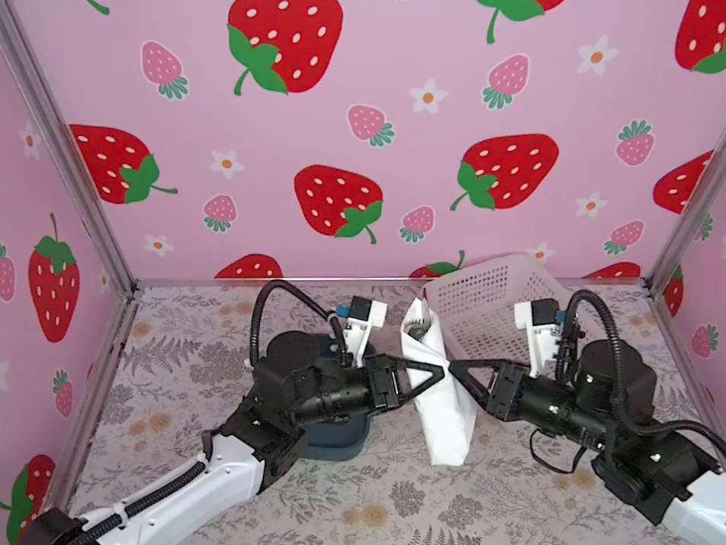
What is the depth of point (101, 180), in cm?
107.7
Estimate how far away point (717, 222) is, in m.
1.095
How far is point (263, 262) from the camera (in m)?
1.255
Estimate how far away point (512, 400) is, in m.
0.617
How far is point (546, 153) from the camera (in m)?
1.048
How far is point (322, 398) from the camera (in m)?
0.661
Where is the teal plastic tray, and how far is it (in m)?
(341, 441), 0.914 m
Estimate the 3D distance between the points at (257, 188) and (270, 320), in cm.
27.0
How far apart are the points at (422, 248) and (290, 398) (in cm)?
68.6
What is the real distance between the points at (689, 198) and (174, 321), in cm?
108.1
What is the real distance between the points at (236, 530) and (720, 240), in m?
1.033
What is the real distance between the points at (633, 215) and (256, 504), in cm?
94.2
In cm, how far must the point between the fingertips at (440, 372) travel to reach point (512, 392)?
11.2
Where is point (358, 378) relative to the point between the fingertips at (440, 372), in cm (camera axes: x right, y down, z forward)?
-10.4, 0.4, -4.2
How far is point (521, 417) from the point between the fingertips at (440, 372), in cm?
11.4
